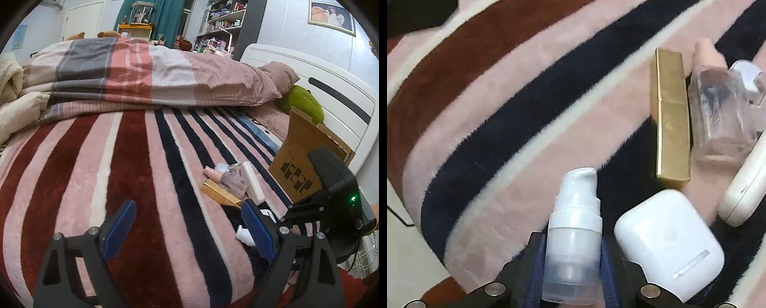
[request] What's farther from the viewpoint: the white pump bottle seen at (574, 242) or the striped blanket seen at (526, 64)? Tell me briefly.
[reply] My answer is the striped blanket.
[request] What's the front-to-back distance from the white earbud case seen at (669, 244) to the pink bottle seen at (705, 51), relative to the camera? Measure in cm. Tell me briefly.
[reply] Something like 4.6 centimetres.
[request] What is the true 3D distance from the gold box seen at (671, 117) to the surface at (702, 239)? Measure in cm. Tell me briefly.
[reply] The distance is about 6.4 centimetres.
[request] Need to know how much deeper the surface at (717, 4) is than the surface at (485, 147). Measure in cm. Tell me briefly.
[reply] 5.0 centimetres.
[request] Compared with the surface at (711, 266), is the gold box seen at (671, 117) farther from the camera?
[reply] yep
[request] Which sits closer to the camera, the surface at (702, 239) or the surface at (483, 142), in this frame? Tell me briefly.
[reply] The surface at (702, 239) is the nearer one.
